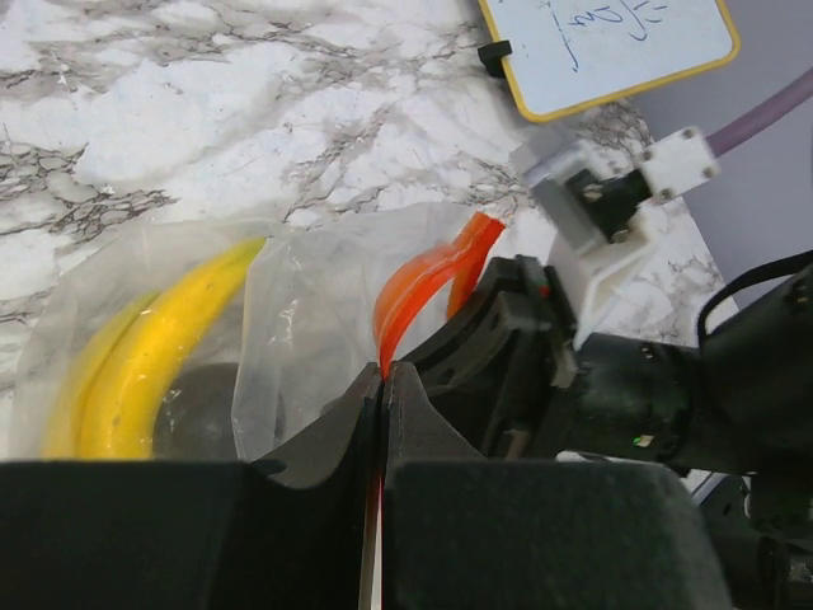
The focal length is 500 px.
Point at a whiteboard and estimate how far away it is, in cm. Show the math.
Position in the image: (586, 54)
Edge pixels: (503, 61), (727, 61)
Size in pixels = 727 − 503 = 224 px
True size ≈ 20.4 cm
Distance from the camera = focal length × true size ÷ size in pixels = 500 × 20.4 ÷ 224 = 45.5 cm
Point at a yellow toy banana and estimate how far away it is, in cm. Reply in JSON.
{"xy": [134, 380], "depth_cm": 21.7}
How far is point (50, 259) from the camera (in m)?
0.271
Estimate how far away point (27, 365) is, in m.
0.254
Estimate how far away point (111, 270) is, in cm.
28.5
